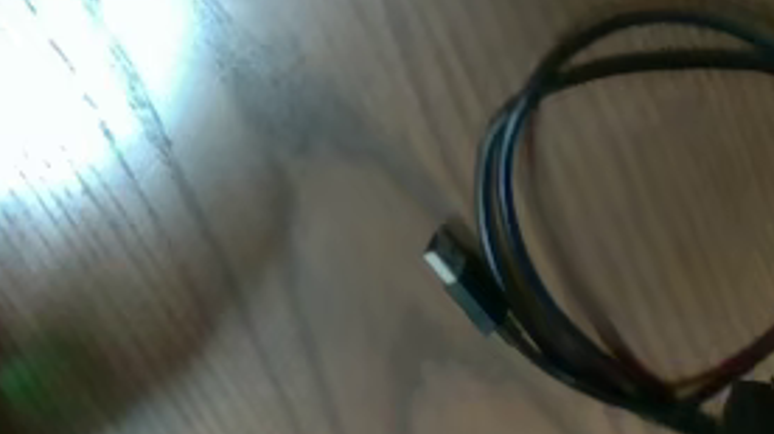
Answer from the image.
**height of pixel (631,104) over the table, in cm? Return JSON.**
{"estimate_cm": 0.0}

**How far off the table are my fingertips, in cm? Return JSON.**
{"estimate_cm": 18.6}

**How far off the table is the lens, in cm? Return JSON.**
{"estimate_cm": 26.5}

